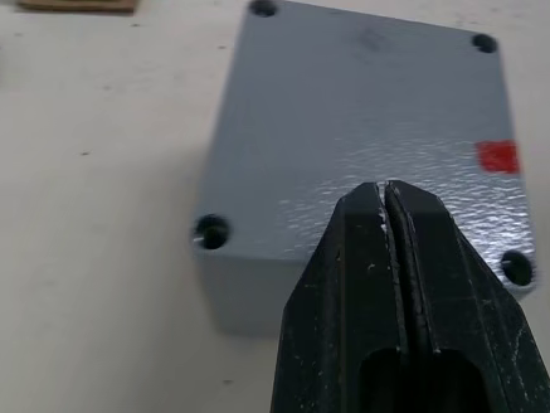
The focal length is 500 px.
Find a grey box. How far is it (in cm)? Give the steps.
Location: (341, 101)
Opposite edges: (203, 177), (511, 127)
Size in the image = √((511 - 203)² + (177 - 127)²) = 312 px
True size ≈ 7.3 cm
Depth = focal length × true size / size in the image = 500 × 7.3 / 312 = 11.7 cm
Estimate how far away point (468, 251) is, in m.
0.072
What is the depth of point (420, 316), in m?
0.061
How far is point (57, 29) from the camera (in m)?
0.183
